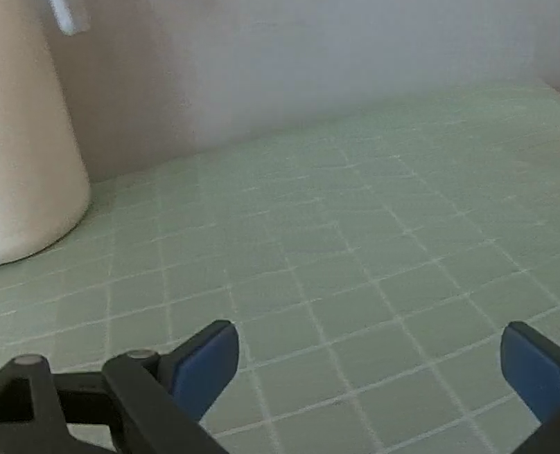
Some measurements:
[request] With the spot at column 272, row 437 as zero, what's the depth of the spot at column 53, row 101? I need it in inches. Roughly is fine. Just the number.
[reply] 6
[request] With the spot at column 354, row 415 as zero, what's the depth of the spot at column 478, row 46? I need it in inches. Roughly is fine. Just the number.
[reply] 11
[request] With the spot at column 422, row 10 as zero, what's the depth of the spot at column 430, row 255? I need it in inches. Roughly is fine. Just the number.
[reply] -7
